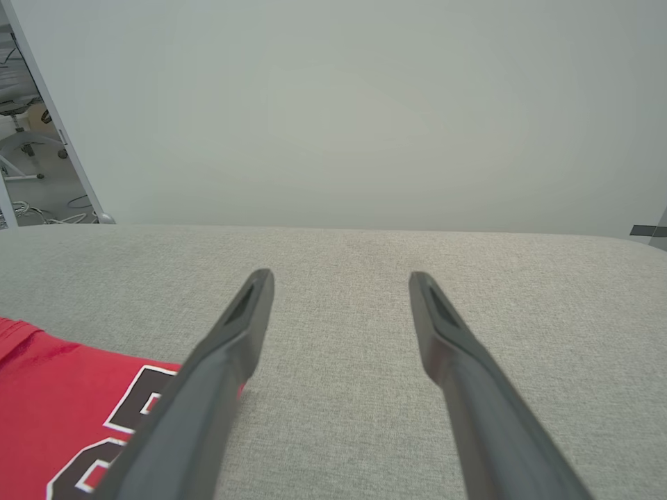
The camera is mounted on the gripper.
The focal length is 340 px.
- the spot at (89, 76) z-depth: 66 cm
- Euclidean distance the spot at (121, 296) to the garment at pixel (17, 410): 14 cm
- the spot at (301, 464) depth value: 21 cm
- Euclidean distance the spot at (80, 346) to the spot at (89, 76): 65 cm
- closer: the spot at (80, 346) or the garment at pixel (17, 410): the garment at pixel (17, 410)
- direct distance the spot at (118, 137)–the spot at (301, 464): 78 cm
- closest between the spot at (187, 321) and the spot at (118, 137): the spot at (187, 321)
